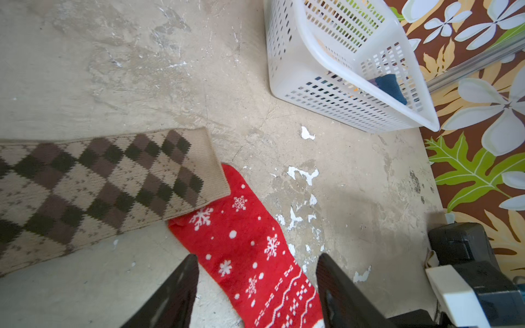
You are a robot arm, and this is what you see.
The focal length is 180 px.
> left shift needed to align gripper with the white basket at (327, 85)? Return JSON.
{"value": false}
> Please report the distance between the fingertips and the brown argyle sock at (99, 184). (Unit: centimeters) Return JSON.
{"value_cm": 13}
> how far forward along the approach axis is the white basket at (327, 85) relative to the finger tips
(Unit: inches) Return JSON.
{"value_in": 7}
